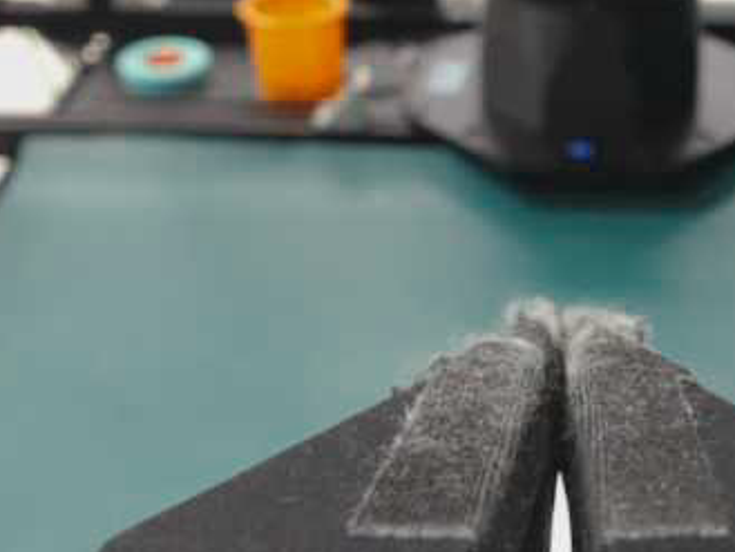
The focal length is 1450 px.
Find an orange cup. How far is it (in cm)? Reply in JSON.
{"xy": [293, 36], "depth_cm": 80.1}
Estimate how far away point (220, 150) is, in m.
0.79
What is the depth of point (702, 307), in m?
0.67
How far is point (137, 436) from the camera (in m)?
0.59
